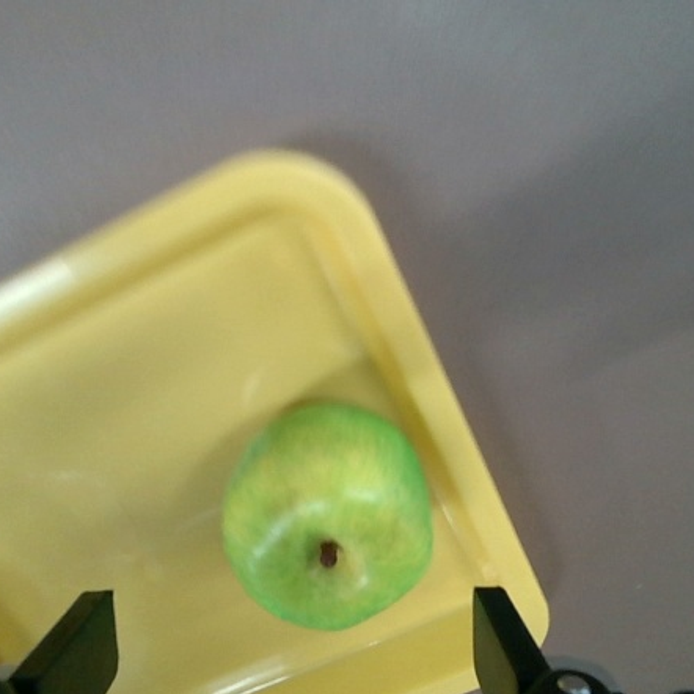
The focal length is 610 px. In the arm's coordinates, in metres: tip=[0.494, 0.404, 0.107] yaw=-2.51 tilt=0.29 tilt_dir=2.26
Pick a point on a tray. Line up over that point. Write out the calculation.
Tray: at (36, 451)
Where the gripper would land: (299, 478)
Offset right in the picture ≈ -0.117 m
Offset up in the picture ≈ -0.013 m, ignoring height (the point only appears above the landing spot because of the viewpoint)
Picture right, in the arm's axes = (cos(yaw), sin(yaw)) = (cos(-2.51), sin(-2.51)) = (-0.807, -0.590)
Picture up, in the arm's axes = (-sin(yaw), cos(yaw)) = (0.590, -0.807)
Move = offset right * picture right + offset up * picture up = -0.117 * (-0.807, -0.590) + (-0.013) * (0.590, -0.807) = (0.087, 0.080) m
Target = tip + move = (0.494, 0.404) + (0.087, 0.080) = (0.581, 0.484) m
Length of the move = sqrt(0.087^2 + 0.080^2) = 0.118 m
Lined up before moving (within 0.02 m)? 0.118 >= 0.02, so no
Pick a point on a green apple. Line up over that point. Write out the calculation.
Green apple: at (325, 503)
Where the gripper would land: (299, 478)
Offset right in the picture ≈ 0.009 m
Offset up in the picture ≈ -0.005 m
Picture right, in the arm's axes = (cos(yaw), sin(yaw)) = (cos(-2.51), sin(-2.51)) = (-0.807, -0.590)
Picture up, in the arm's axes = (-sin(yaw), cos(yaw)) = (0.590, -0.807)
Move = offset right * picture right + offset up * picture up = 0.009 * (-0.807, -0.590) + (-0.005) * (0.590, -0.807) = (-0.010, -0.001) m
Target = tip + move = (0.494, 0.404) + (-0.010, -0.001) = (0.484, 0.403) m
Length of the move = sqrt((-0.010)^2 + (-0.001)^2) = 0.010 m
Lined up before moving (within 0.02 m)? 0.010 < 0.02, so yes
